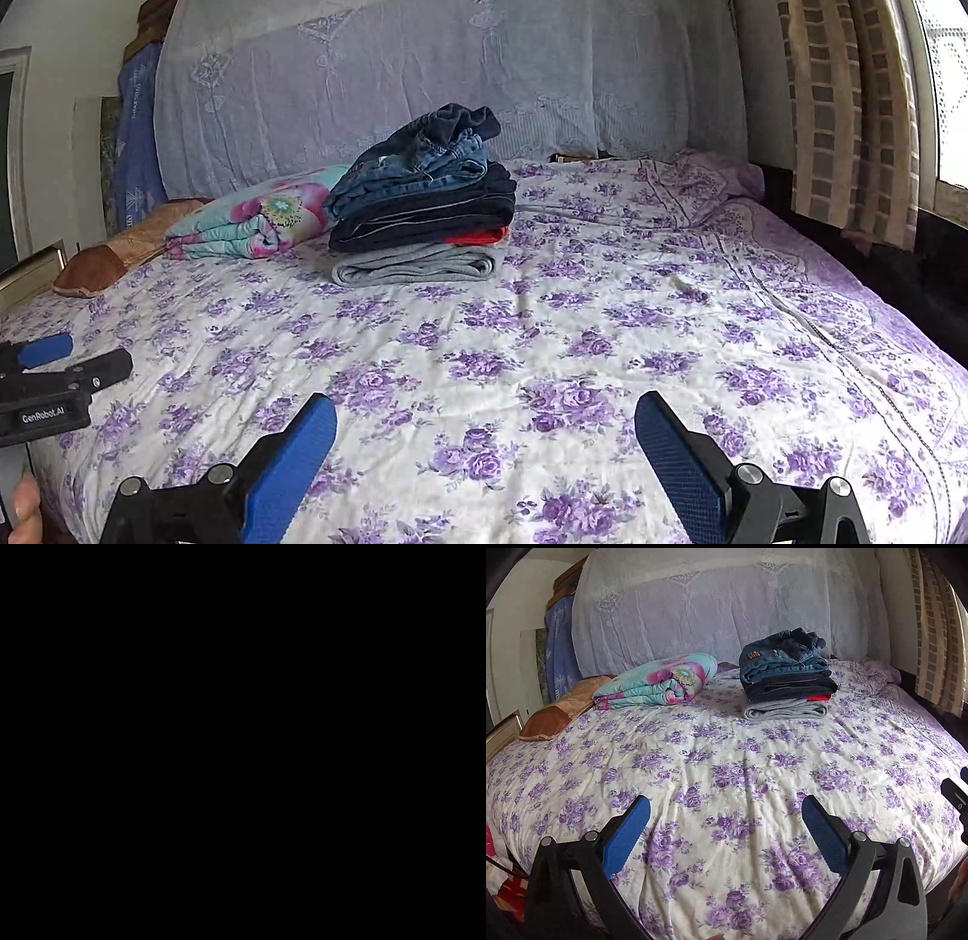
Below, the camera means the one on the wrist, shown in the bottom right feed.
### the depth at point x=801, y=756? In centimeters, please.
31.8 centimeters.

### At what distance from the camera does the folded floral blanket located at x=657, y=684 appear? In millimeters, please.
571 millimeters.

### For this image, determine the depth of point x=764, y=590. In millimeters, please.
660 millimeters.

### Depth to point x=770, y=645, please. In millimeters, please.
457 millimeters.

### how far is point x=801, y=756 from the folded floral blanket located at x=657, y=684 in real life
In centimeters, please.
50.1 centimeters.

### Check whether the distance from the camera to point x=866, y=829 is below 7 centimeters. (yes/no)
No.

